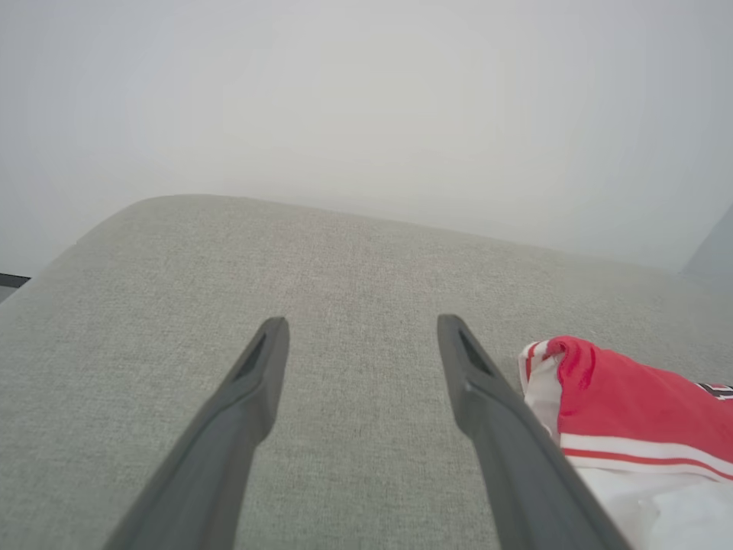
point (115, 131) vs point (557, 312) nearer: point (557, 312)
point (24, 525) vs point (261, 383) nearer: point (261, 383)
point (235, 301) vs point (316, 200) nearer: point (235, 301)
